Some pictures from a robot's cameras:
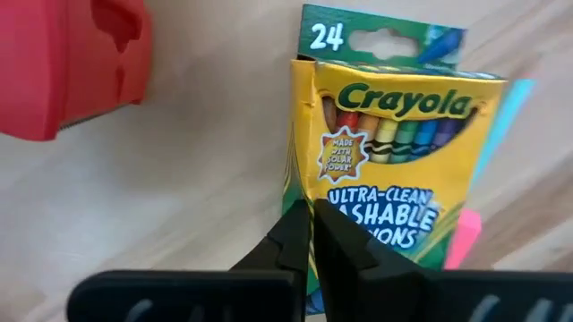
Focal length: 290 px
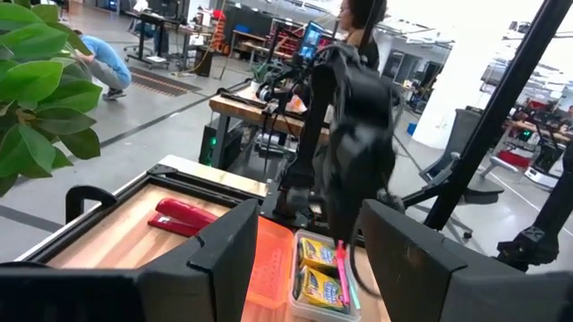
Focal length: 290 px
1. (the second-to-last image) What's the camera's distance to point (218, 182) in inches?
5 in
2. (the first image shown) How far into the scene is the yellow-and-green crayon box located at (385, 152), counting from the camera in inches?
4 in
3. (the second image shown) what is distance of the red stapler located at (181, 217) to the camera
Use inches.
24 in
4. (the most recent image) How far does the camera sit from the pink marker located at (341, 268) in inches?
25 in
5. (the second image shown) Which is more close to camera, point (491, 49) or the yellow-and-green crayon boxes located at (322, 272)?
the yellow-and-green crayon boxes located at (322, 272)
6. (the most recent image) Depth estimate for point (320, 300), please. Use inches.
22 in
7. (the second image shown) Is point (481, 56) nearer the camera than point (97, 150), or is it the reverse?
point (97, 150)
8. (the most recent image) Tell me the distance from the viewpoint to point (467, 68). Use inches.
181 in
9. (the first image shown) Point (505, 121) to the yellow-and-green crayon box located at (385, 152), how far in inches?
3 in
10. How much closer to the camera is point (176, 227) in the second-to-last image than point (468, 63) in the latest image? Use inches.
175 in
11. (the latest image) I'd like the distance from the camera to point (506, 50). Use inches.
172 in
